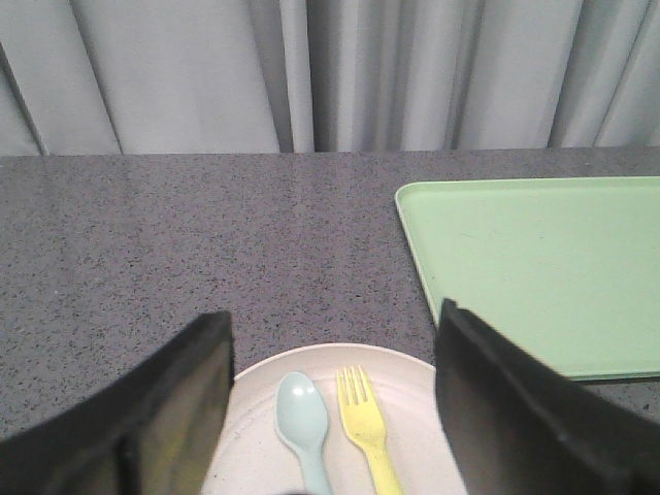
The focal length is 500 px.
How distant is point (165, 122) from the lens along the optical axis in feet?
1.997

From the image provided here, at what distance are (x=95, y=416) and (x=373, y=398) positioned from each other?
28.2 centimetres

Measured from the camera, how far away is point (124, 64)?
0.567 meters

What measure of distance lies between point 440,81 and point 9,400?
523 millimetres

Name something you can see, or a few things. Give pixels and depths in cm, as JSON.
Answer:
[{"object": "pale blue spoon", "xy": [304, 418], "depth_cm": 31.9}, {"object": "off-white plate", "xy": [413, 438], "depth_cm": 31.8}, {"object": "yellow fork", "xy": [363, 425], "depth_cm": 31.9}]

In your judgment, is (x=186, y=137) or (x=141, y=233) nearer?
(x=141, y=233)

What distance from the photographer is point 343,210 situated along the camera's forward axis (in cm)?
53.0

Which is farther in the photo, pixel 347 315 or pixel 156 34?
pixel 156 34

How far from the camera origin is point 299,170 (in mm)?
602

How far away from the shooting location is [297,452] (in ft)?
1.001

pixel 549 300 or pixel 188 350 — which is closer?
pixel 188 350

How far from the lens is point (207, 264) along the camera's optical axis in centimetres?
45.4

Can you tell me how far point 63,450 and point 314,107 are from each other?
1.939 feet

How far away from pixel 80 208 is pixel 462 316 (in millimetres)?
508

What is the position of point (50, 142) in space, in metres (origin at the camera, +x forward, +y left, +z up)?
(0.608, 0.335, 0.098)

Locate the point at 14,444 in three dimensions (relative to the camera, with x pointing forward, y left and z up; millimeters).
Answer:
(65, 40, -28)

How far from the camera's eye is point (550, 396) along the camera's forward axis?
0.076 meters

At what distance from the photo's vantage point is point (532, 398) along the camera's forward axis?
0.076m
